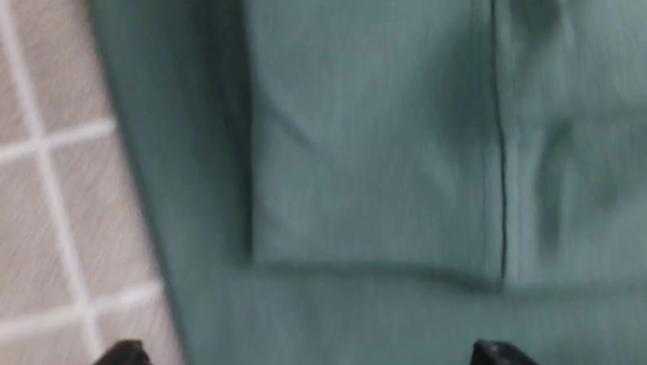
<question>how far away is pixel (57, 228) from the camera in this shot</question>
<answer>Approximately 0.167 meters.</answer>
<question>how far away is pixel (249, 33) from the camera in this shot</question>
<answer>Approximately 0.164 meters.</answer>
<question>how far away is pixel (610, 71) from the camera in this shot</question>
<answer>Approximately 0.166 meters.</answer>
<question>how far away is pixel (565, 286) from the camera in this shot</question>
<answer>Approximately 0.169 meters.</answer>
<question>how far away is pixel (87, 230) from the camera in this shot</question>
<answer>Approximately 0.167 meters.</answer>
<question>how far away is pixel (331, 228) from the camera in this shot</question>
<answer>Approximately 0.168 meters.</answer>
